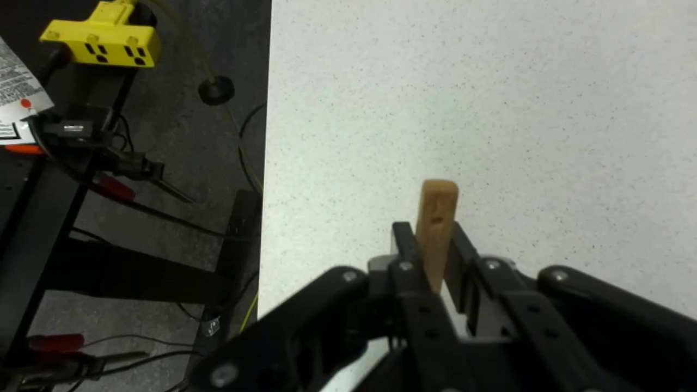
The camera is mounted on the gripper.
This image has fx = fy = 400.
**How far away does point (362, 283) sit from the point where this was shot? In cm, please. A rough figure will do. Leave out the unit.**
12

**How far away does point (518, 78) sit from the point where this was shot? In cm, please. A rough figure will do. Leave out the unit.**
42

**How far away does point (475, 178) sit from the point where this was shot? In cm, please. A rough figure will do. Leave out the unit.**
39

